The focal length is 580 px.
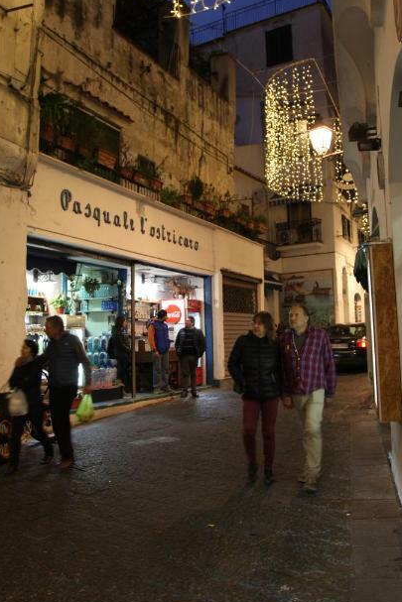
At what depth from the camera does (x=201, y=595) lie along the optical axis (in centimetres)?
374

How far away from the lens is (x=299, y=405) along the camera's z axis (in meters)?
6.26

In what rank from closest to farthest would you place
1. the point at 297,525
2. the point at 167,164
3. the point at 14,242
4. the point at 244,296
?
the point at 297,525 < the point at 14,242 < the point at 167,164 < the point at 244,296

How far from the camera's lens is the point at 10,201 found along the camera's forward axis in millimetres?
9010

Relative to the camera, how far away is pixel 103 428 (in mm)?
9972

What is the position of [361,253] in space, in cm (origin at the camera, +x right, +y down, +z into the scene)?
(280, -83, 999)

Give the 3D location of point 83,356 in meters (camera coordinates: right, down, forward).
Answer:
(-1.45, 0.68, 7.40)

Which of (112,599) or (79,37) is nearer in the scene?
(112,599)

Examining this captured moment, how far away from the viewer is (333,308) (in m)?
27.5

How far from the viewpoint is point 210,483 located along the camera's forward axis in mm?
6284

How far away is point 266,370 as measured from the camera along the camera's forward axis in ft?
20.7

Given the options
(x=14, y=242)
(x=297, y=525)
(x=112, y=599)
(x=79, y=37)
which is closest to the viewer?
(x=112, y=599)

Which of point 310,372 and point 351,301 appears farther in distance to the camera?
point 351,301

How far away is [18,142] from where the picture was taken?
9.03 meters

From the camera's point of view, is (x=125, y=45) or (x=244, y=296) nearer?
(x=125, y=45)

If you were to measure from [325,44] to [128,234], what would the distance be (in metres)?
20.2

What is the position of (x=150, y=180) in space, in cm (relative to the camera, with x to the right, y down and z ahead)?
(-123, -295, 1397)

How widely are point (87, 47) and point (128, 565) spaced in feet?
38.2

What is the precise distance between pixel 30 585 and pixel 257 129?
27.3m

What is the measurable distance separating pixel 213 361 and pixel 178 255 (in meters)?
3.40

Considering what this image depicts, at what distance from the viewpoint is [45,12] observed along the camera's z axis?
459 inches

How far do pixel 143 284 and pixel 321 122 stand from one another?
19.0 ft

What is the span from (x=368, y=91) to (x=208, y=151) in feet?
35.0
